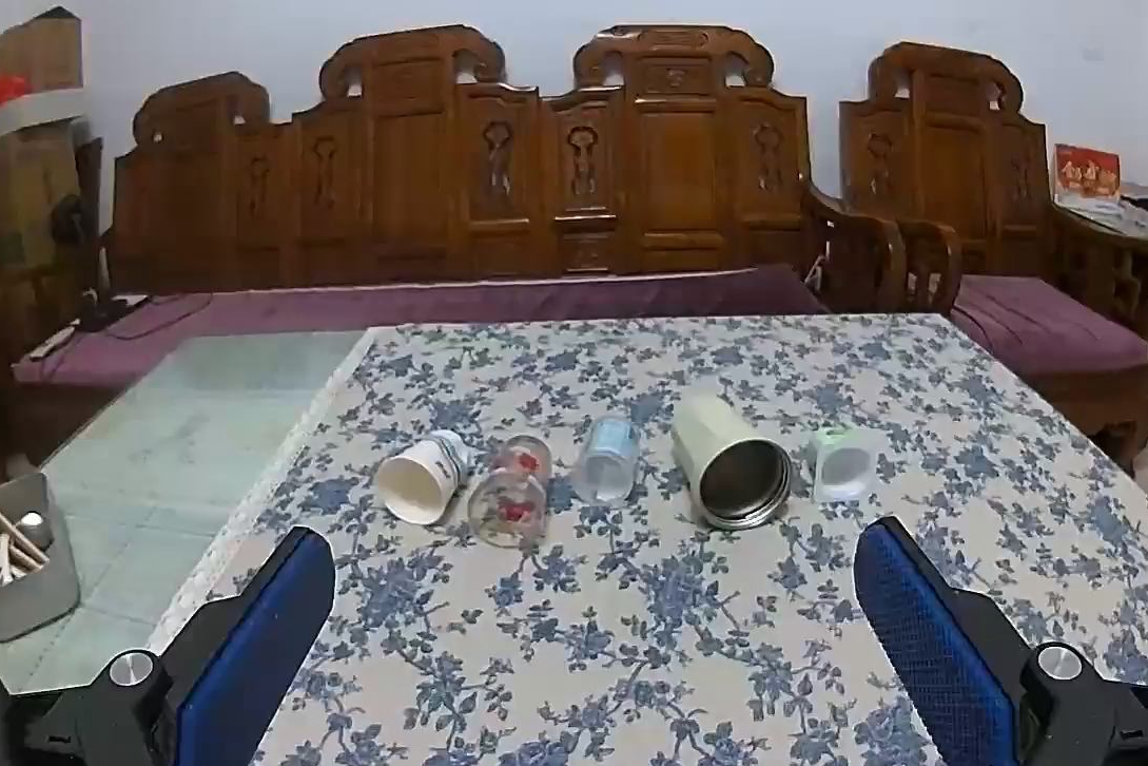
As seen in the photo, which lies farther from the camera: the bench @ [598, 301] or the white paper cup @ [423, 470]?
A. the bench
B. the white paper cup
A. the bench

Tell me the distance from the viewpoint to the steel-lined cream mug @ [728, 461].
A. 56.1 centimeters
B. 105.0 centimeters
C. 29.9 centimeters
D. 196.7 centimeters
A. 56.1 centimeters

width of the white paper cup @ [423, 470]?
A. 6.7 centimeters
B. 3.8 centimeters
A. 6.7 centimeters

